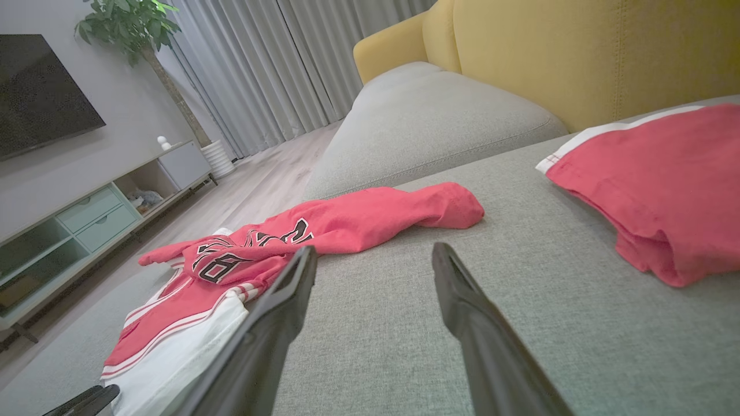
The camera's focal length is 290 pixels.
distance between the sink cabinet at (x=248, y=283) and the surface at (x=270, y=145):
Sink cabinet not found
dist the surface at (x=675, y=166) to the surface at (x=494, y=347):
0.20 m
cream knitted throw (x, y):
Not in frame
